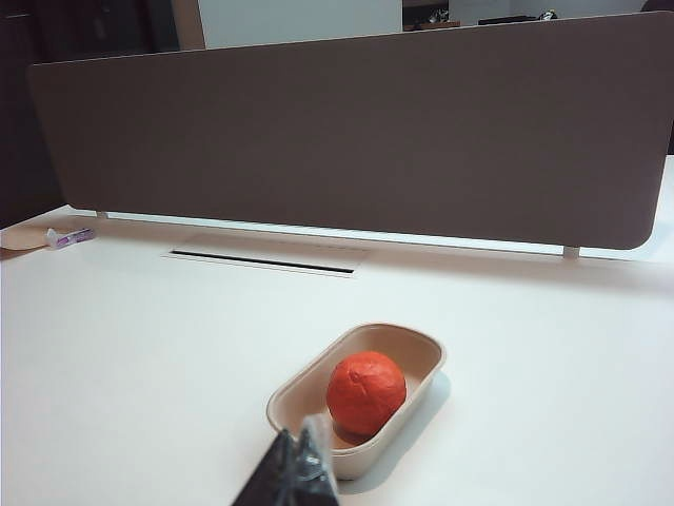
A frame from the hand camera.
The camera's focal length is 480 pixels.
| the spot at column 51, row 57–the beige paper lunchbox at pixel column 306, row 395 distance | 196.9cm. |
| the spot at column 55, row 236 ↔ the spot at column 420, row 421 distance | 87.9cm. |
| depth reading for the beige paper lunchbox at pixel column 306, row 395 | 46.1cm. |
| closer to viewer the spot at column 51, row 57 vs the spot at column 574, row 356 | The spot at column 574, row 356. |
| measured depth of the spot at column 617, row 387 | 48.2cm. |
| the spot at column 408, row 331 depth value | 51.7cm. |
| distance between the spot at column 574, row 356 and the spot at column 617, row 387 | 5.7cm. |
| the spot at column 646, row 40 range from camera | 58.5cm. |
